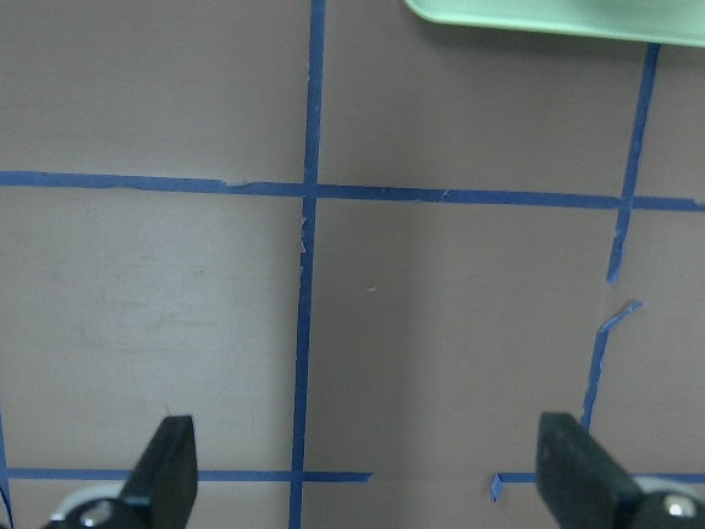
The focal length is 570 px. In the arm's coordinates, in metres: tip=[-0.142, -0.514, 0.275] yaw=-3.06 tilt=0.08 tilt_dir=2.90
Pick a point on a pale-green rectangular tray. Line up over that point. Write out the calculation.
Pale-green rectangular tray: at (657, 21)
Where the gripper would land: (320, 259)
Error right in the picture ≈ 0.240 m
Error up in the picture ≈ 0.162 m
Picture right, in the arm's axes = (cos(yaw), sin(yaw)) = (cos(-3.06), sin(-3.06)) = (-0.997, -0.082)
Picture up, in the arm's axes = (-sin(yaw), cos(yaw)) = (0.082, -0.997)
Move = error right * picture right + error up * picture up = 0.240 * (-0.997, -0.082) + 0.162 * (0.082, -0.997) = (-0.226, -0.181) m
New position = tip + move = (-0.142, -0.514) + (-0.226, -0.181) = (-0.368, -0.695) m
Length of the move = sqrt((-0.226)^2 + (-0.181)^2) = 0.290 m
Already lined up (within 0.02 m)? 0.290 >= 0.02, so no
